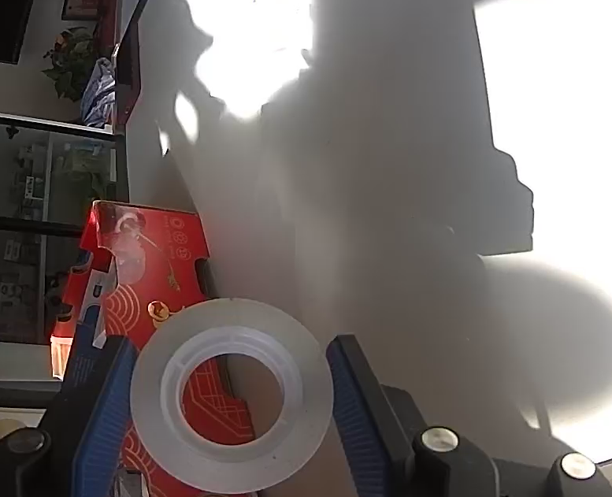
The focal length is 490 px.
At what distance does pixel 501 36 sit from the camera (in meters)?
0.174

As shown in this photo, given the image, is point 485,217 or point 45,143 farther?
point 45,143

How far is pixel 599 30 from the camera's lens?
13.8 cm

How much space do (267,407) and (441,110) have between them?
20.3cm

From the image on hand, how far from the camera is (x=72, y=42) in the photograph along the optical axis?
6.341 ft

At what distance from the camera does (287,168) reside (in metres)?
0.296

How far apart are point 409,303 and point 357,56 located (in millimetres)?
134

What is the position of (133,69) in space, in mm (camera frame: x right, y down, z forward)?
(-235, -250, 608)

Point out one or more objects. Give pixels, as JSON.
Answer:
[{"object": "translucent tape ring", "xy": [230, 396]}]

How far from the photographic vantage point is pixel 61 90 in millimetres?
1965

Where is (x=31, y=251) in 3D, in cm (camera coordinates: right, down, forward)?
(-95.4, 2.1, 149.7)

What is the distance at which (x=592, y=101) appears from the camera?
0.144 metres

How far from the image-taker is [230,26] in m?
0.379

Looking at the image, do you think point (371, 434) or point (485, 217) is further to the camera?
point (485, 217)

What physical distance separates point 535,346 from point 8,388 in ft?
3.783

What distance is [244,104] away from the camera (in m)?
0.347

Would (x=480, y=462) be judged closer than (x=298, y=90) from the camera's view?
Yes

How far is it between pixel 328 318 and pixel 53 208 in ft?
5.353
